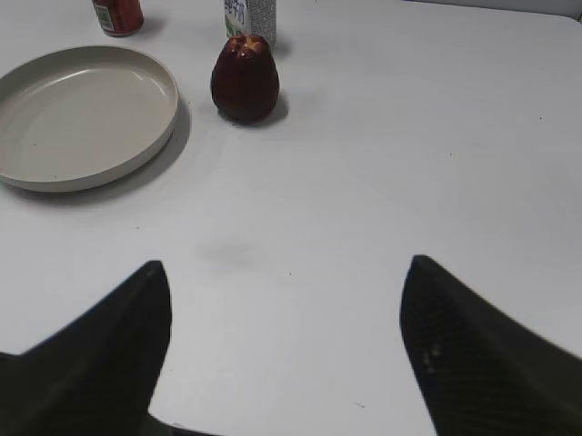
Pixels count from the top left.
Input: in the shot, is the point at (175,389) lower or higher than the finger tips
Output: Lower.
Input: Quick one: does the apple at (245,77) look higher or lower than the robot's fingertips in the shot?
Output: Higher.
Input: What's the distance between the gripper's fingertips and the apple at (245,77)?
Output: Roughly 35.8 centimeters.
